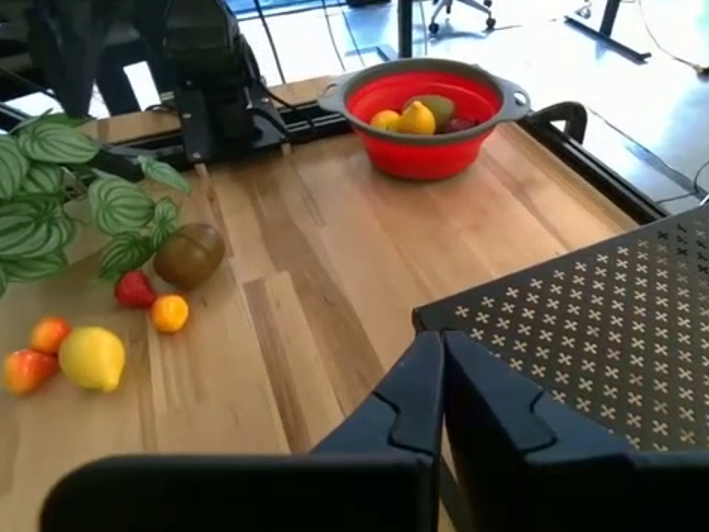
<question>Would the spot at pixel 398,157 be farther from the viewpoint than the spot at pixel 26,251? Return a boolean.</question>
<answer>true</answer>
<question>what's the gap in depth from the spot at pixel 83,41 to the spot at pixel 350,81
Tell me briefly.</question>
<answer>Looks like 338 mm.</answer>
<question>Between the spot at pixel 128,272 and the spot at pixel 512,361, which is nearer the lens? Tell me briefly.</question>
<answer>Pretty sure it's the spot at pixel 512,361.</answer>
<question>What depth would a depth sensor at the camera report for the spot at pixel 583,84? Tell me briefly.</question>
<answer>About 2690 mm.</answer>
